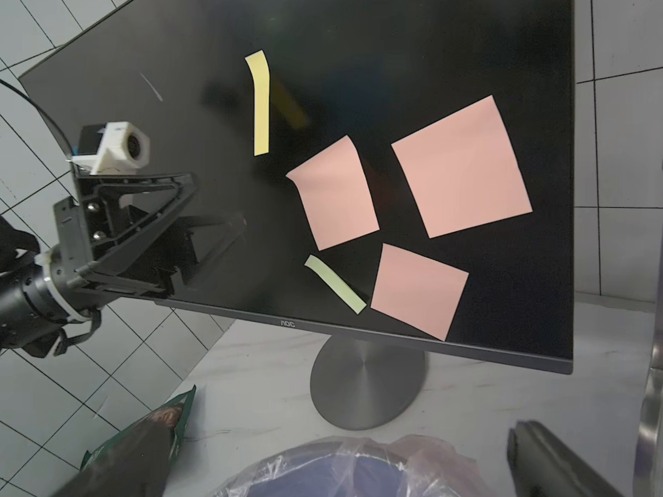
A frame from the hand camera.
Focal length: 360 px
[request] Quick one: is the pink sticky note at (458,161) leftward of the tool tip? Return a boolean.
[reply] false
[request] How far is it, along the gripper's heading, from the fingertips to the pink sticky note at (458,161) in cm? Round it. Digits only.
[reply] 19
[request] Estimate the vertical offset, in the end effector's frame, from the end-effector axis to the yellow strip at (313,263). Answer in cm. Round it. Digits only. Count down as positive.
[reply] 11
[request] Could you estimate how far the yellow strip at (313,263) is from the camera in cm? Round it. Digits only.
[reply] 38
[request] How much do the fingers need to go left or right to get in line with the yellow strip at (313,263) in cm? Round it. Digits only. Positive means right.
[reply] -3
